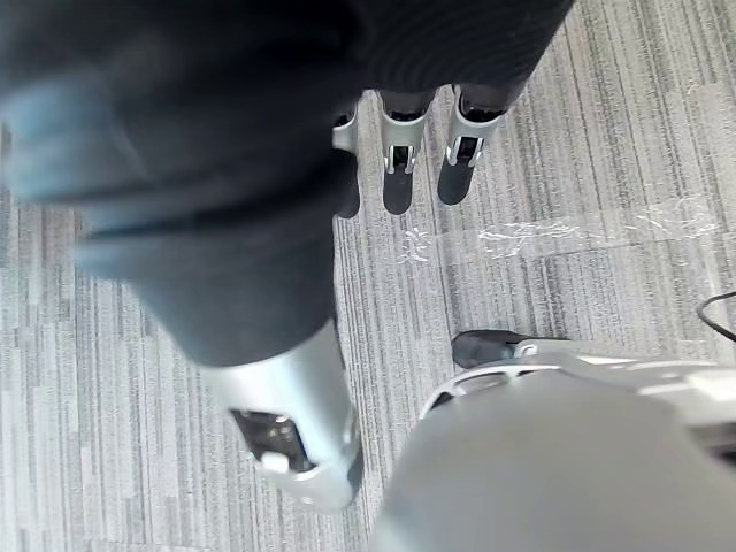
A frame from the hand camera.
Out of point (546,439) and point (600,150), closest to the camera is point (546,439).
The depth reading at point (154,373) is 71 centimetres.
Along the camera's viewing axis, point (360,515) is 58 centimetres out.
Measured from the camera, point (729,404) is 17 centimetres away.
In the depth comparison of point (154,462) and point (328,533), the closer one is point (328,533).
